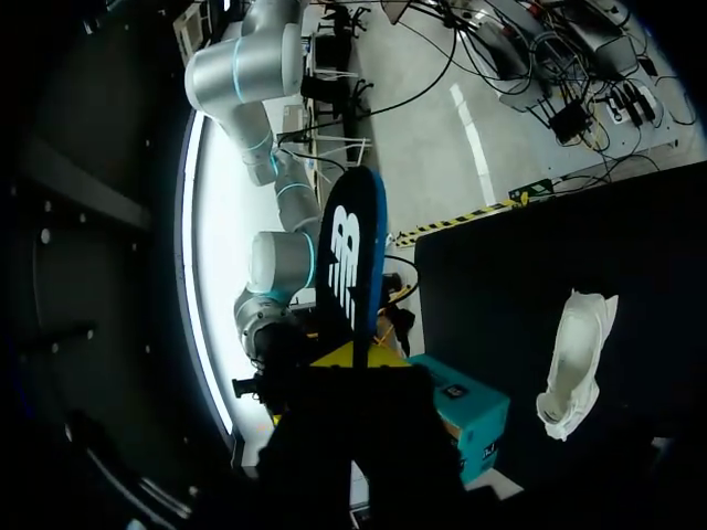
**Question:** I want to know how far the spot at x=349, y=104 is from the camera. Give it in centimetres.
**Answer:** 288.7

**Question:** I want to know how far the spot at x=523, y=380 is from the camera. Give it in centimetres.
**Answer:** 35.5

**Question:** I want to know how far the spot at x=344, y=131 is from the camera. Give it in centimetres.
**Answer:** 325.7

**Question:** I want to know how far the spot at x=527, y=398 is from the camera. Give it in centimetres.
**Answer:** 33.4

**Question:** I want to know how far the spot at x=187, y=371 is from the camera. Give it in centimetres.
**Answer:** 216.4

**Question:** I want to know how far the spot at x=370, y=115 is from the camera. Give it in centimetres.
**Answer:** 264.8

